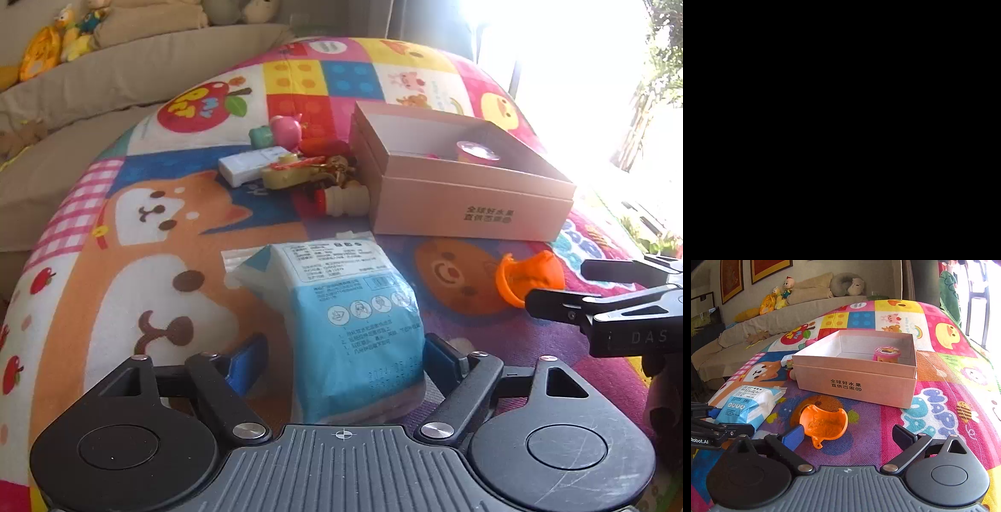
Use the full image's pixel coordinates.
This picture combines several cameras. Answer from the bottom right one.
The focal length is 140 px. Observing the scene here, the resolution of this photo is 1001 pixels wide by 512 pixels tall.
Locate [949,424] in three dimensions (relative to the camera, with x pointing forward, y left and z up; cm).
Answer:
(16.2, -14.2, -4.6)

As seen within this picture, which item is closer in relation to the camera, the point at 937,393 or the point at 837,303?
the point at 937,393

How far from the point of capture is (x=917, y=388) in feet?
0.776

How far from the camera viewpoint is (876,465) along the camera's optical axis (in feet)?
0.440

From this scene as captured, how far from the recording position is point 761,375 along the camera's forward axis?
0.338 metres

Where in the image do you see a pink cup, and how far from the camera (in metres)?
(887,354), 0.266 metres

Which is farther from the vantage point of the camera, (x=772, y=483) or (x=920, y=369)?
(x=920, y=369)

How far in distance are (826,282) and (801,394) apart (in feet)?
4.361

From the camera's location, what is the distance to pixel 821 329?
1.577 ft

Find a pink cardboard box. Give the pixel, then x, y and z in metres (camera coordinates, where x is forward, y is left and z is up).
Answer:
[855, 384], at (0.212, -0.012, 0.010)

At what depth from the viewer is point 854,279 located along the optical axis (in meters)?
1.026

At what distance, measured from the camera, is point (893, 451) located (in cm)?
14.8

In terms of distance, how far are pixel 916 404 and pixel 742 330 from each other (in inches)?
80.46

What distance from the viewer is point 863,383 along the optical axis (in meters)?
0.208

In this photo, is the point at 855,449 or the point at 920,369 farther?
the point at 920,369

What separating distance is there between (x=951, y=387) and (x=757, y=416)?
0.335m

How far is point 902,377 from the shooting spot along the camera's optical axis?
18.2 cm

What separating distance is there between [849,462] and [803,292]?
1.468 metres

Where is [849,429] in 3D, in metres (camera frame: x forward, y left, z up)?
(0.181, -0.002, -0.049)

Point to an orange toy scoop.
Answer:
(824, 425)
